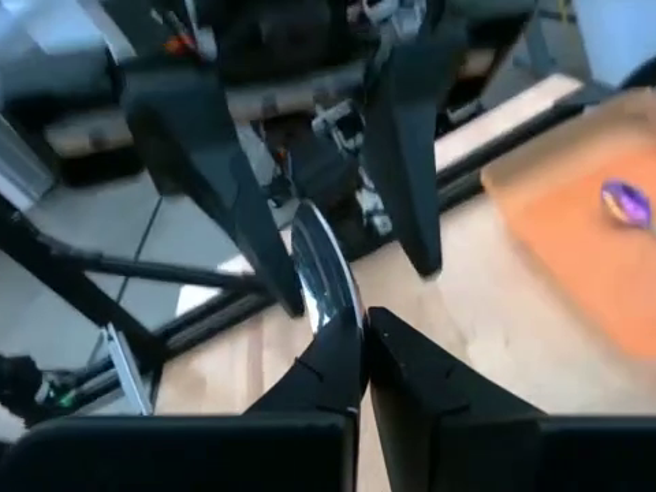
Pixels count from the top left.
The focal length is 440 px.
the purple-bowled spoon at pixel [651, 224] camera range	42.4 cm
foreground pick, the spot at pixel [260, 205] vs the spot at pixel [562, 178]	the spot at pixel [260, 205]
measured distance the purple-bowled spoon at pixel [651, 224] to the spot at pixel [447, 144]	33.6 cm
